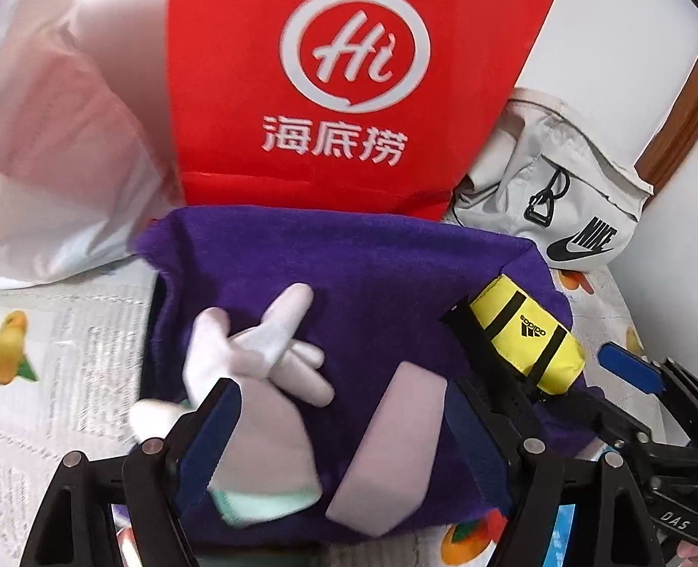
**Say the depth of the purple plush cloth @ (373, 273). [inches] Digits only.**
9.6

**Along the optical axis, what's the offset from the white glove-shaped toy @ (257, 349) to the black watch strap @ (494, 384)? [inches] Digits only.**
2.2

**what is distance of the grey Nike bag @ (565, 203) to the camera
[inches] Digits only.**
9.8

